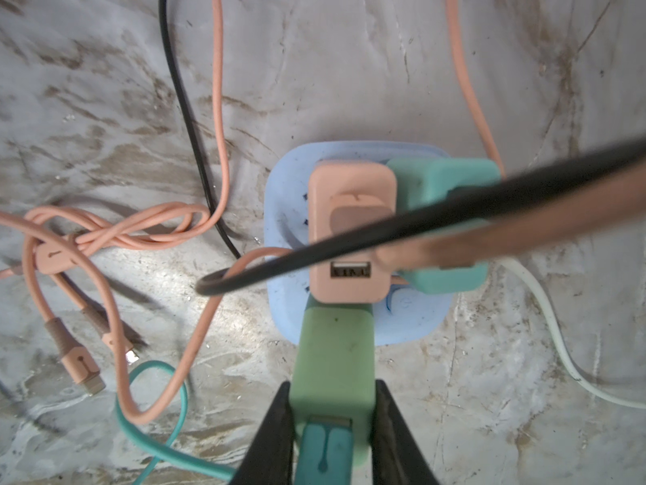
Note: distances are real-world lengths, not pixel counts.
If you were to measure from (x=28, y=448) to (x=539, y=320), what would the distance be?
1.123 ft

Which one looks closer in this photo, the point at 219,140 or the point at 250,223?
the point at 219,140

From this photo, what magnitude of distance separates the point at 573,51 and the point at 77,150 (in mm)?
263

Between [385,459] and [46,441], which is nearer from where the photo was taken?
[385,459]

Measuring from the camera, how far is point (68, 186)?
14.1 centimetres

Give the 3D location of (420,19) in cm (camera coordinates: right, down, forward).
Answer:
(4.9, -10.4, 13.4)

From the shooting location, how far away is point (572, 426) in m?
0.217

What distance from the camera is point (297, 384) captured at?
3.09 inches

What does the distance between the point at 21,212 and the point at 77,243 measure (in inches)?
1.42

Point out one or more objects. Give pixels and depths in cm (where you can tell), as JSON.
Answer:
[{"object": "teal cable", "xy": [151, 444]}, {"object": "blue power strip", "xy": [286, 201], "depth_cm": 12.2}, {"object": "green charger adapter", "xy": [334, 344], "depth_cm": 8.8}, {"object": "teal adapter", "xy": [433, 181], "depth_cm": 7.7}, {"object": "pink adapter", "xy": [350, 210], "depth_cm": 7.3}]

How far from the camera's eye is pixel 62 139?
0.442 ft

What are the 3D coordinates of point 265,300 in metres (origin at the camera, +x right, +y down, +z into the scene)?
(-0.034, 0.032, 0.164)

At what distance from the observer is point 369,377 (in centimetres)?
8.1

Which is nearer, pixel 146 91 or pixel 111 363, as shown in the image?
pixel 146 91

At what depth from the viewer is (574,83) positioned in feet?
0.484

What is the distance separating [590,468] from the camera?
0.233 metres

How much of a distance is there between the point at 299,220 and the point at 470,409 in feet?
0.631

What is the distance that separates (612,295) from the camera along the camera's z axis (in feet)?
0.613
